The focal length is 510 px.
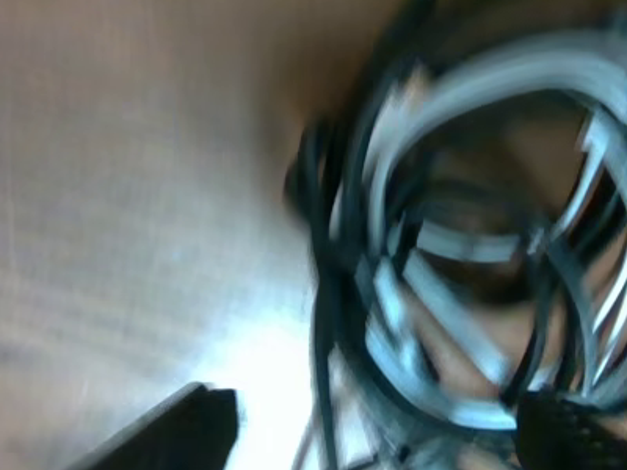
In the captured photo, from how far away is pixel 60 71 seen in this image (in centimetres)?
14.0

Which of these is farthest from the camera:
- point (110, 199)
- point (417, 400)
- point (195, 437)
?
point (110, 199)

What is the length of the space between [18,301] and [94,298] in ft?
0.069

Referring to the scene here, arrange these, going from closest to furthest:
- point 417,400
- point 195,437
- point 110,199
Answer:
point 195,437, point 417,400, point 110,199

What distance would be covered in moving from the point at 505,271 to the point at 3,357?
148 millimetres

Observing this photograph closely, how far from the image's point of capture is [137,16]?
136 millimetres

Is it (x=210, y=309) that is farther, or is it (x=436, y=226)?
(x=210, y=309)

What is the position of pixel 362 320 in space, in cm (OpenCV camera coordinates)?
(1.2, 2.1, 12.4)

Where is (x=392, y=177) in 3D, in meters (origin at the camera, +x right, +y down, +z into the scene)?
(0.020, -0.015, 0.129)

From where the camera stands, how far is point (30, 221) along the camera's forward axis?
15.0 cm

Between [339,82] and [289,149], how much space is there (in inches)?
0.91

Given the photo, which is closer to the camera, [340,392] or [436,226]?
[436,226]

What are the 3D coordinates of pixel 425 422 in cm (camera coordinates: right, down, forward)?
(2.9, 4.9, 13.0)

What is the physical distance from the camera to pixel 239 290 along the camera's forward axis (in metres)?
0.155

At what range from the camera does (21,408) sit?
0.165 m

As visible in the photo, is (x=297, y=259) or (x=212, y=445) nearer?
(x=212, y=445)

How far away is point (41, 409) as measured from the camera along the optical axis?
0.165 metres

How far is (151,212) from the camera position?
149 millimetres

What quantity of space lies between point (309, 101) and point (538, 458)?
0.104m

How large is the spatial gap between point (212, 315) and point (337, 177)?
60 mm

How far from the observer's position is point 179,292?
0.155 meters

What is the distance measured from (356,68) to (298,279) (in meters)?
0.063

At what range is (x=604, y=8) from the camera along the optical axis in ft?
0.440
